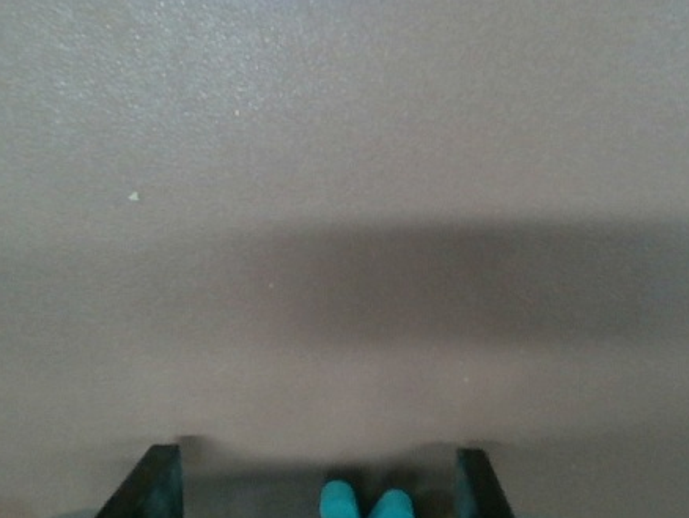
> Does the gap between the lens and point column 612, row 82 exceed 0.23 m? Reply YES or NO.
NO
> how far is it point column 630, row 186 to point column 334, row 498
Tell me briefly.
Roughly 0.105 m.
> distance camera point column 354, row 92
Tell me briefly.
Estimated at 0.143 m.
> Quick sanity check: point column 630, row 186 more than 0.2 m out from the camera? Reply YES or NO.
NO
